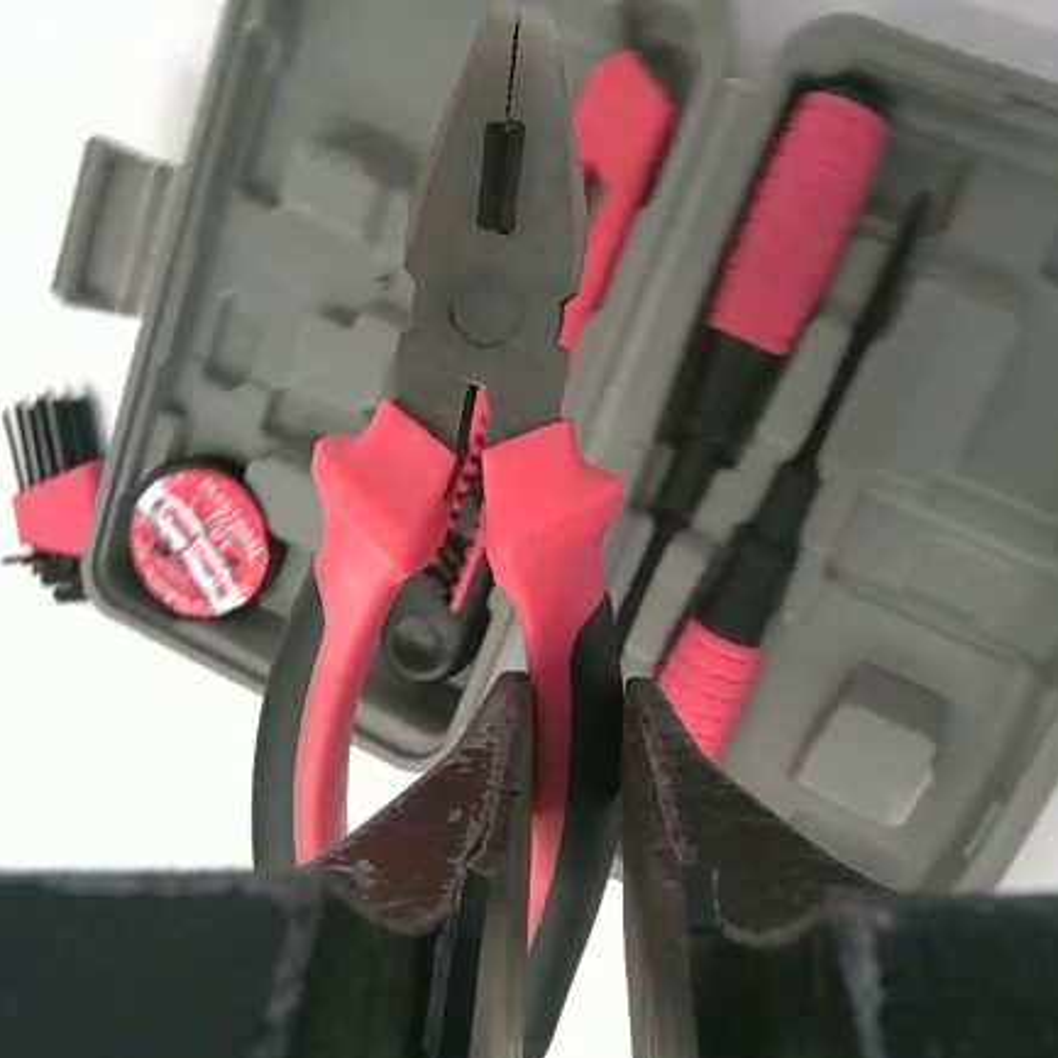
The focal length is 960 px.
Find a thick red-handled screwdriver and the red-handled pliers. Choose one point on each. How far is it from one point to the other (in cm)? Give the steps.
Thick red-handled screwdriver: pixel (819, 169), depth ≈ 19.9 cm
Red-handled pliers: pixel (494, 250), depth ≈ 12.6 cm
Offset across the image ≈ 7.4 cm
Depth offset = 19.9 − 12.6 = 7.3 cm
Total distance = √(offset across the image² + depth offset²) = √(7.4² + 7.3²) = 10.4 cm
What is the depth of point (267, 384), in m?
0.26
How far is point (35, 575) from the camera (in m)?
0.30
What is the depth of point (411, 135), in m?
0.24
